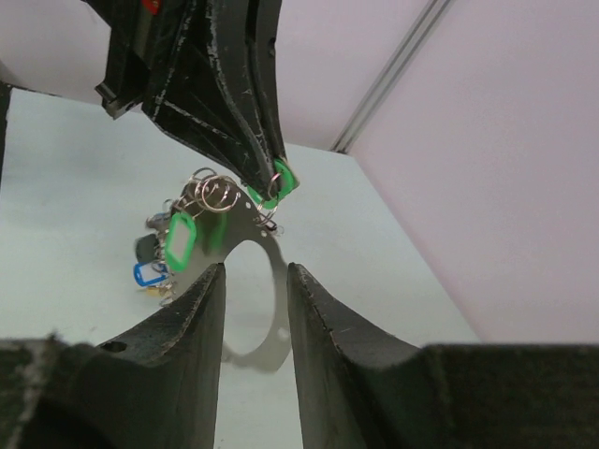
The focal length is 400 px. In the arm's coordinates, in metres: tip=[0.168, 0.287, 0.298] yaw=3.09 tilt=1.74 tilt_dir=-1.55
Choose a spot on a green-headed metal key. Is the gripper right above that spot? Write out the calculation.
Green-headed metal key: pixel (285, 179)
Where the gripper would land: below the picture
Gap right in the picture ≈ 0.021 m
Gap up in the picture ≈ 0.085 m
Picture right, in the arm's axes = (cos(yaw), sin(yaw)) = (cos(3.09), sin(3.09)) = (-0.999, 0.052)
Picture up, in the arm's axes = (-sin(yaw), cos(yaw)) = (-0.052, -0.999)
Move = gap right × picture right + gap up × picture up = 0.021 × (-0.999, 0.052) + 0.085 × (-0.052, -0.999) = (-0.025, -0.084) m
Goal = tip + move = (0.168, 0.287) + (-0.025, -0.084) = (0.143, 0.203) m
Distance to move = √((-0.025)² + (-0.084)²) = 0.088 m
Lined up (within 0.02 m)? 0.088 ≥ 0.02, so no
